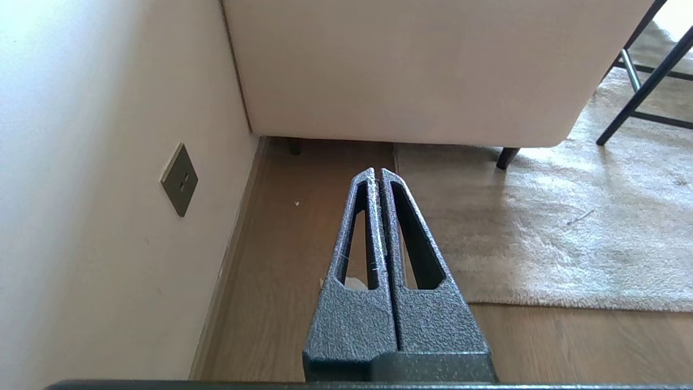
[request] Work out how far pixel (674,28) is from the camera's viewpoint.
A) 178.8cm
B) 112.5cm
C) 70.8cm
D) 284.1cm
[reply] A
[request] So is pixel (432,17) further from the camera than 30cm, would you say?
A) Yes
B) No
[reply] A
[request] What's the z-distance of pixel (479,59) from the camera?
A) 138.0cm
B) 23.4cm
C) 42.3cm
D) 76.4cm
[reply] D
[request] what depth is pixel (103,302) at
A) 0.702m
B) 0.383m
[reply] B
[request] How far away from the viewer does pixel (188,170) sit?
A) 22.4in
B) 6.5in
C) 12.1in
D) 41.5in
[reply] A
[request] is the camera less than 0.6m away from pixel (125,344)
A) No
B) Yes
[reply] B
